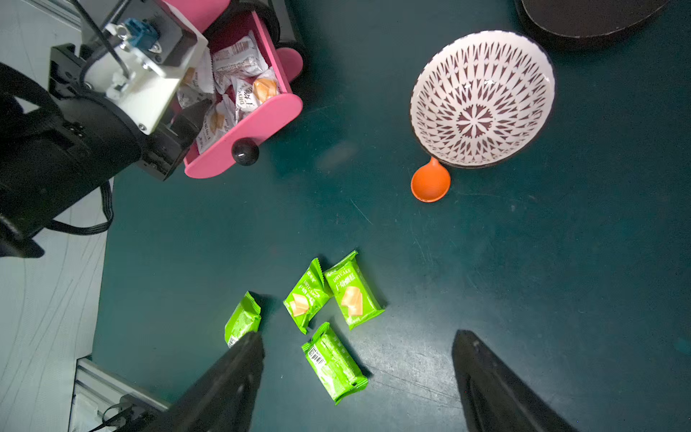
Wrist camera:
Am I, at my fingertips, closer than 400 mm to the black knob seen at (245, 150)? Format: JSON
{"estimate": true}
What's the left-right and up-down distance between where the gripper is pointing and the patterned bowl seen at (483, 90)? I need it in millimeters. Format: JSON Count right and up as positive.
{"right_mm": 132, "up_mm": 80}
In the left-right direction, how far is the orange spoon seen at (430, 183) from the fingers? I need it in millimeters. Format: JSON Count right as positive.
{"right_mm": 88}
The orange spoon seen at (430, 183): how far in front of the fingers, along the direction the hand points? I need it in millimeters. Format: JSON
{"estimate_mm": 196}
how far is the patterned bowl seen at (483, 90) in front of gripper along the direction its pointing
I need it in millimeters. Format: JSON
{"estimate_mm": 210}
